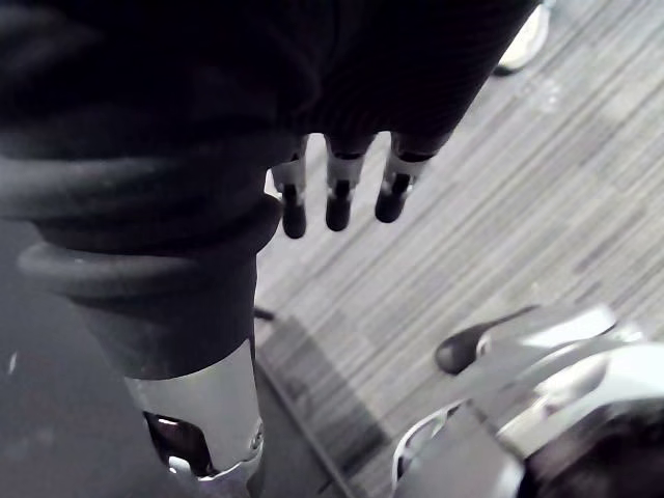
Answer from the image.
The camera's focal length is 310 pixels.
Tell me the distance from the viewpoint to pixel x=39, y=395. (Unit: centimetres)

Estimated at 19.9 centimetres.

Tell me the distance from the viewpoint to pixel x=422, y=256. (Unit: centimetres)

Estimated at 59.2 centimetres.

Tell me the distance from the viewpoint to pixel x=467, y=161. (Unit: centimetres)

Estimated at 59.8 centimetres.

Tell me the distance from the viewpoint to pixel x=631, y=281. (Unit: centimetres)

Estimated at 45.6 centimetres.

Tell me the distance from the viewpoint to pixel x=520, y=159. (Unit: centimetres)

Estimated at 56.0 centimetres.

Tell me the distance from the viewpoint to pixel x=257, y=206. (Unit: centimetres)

Estimated at 6.2 centimetres.

